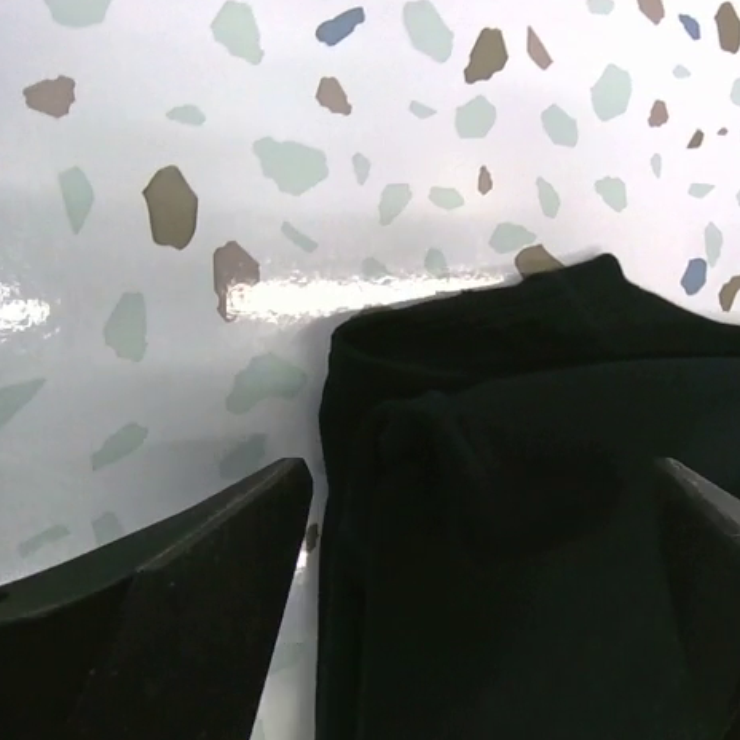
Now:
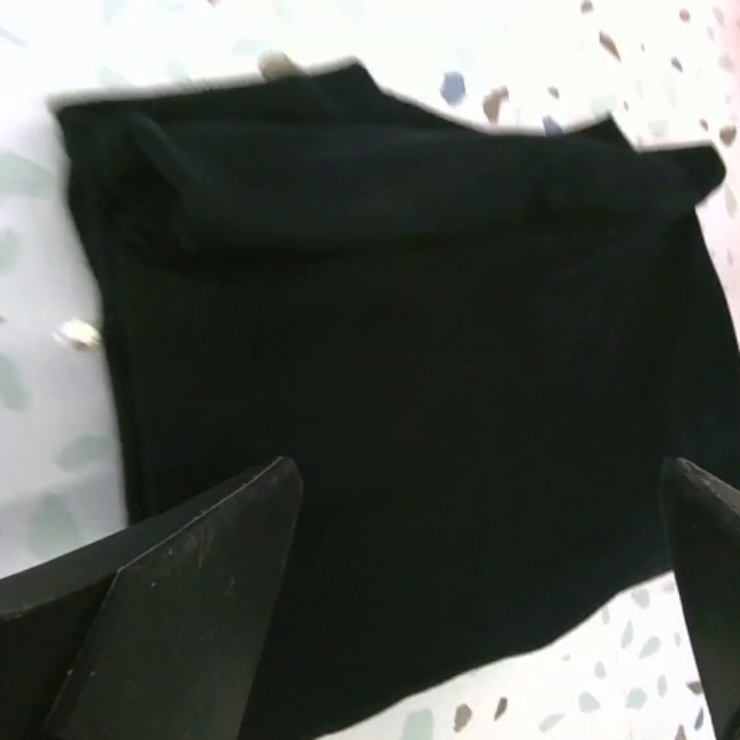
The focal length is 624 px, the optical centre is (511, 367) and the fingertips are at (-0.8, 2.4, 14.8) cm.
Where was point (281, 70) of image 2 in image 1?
[538, 265]
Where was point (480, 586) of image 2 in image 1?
out of view
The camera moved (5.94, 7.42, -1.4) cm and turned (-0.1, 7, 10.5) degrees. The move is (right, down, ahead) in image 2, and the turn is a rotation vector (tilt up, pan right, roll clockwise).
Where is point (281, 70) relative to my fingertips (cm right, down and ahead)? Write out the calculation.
Same point in image 1: (538, 265)
Lens distortion: small
With the camera's turn undone = (538, 265) rotated by (0.1, -7, -10.5) degrees = (443, 267)
Parallax in y = 267 − 70 = 197 px
Pixels from centre = 267 − 367 = -100 px
Depth = (focal length × move down − pixels from centre × move ahead) ÷ parallax = (624 × 7.42 − (-100) × (-1.4)) ÷ 197 = (4630.08 − 140) ÷ 197 = 4490.08 ÷ 197 = 22.8 cm
Right of the camera ≈ -8.5 cm
Down from the camera ≈ -11.0 cm
Offset = (right, down, depth) − fingertips = (-8.5, -11.0, 22.8) − (-0.8, 2.4, 14.8) = (-7.7, -13.4, 8.0) cm
Between the fingers? no
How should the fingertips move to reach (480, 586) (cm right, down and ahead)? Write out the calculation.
Same point in image 1: out of view, so can't triangulate
Depth ≈ 24.8 cm
Right of the camera = (x − centre x) × depth ÷ focal length = (480 − 511) × 24.8 ÷ 624 = -1.2 cm
Down from the camera = (y − centre y) × depth ÷ focal length = (586 − 367) × 24.8 ÷ 624 = 8.7 cm
Offset = (right, down, depth) − fingertips = (-1.2, 8.7, 24.8) − (-0.8, 2.4, 14.8) = (-0.4, 6.3, 10.0) cm
Between the fingers? no
